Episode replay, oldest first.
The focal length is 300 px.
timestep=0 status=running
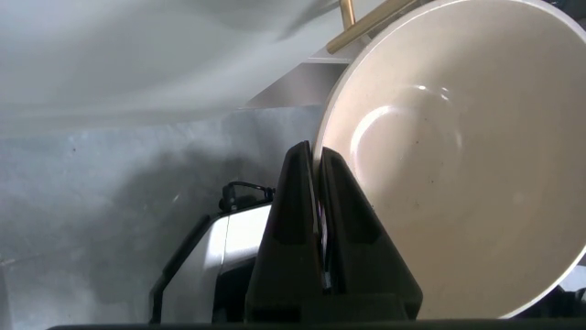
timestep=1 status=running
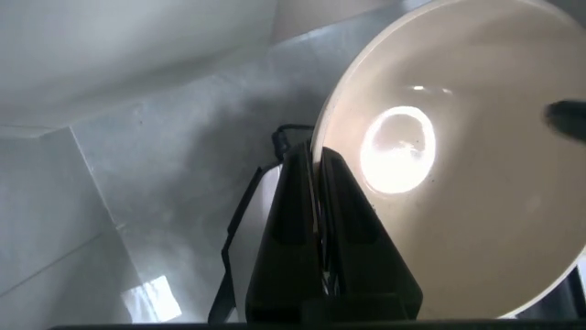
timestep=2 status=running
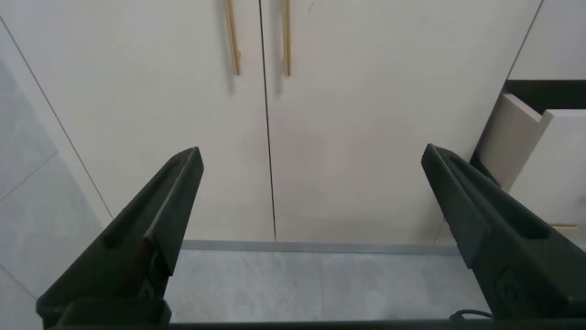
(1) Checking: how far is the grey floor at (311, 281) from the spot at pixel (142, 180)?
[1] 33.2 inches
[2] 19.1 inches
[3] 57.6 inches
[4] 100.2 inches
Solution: 2
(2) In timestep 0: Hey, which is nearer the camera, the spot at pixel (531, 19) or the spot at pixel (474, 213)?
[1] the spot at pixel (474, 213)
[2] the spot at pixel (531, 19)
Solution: 2
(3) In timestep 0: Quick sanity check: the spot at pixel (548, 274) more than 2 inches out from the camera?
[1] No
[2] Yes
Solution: 2
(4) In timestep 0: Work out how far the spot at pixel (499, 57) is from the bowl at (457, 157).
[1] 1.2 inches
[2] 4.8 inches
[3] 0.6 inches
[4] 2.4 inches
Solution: 4
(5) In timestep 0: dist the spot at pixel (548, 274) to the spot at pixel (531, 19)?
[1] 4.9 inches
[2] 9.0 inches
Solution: 1
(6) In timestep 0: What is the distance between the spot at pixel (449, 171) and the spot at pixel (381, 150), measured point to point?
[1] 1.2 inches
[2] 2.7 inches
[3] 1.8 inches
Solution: 3
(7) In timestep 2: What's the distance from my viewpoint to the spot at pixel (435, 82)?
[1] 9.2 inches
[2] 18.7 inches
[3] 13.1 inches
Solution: 2
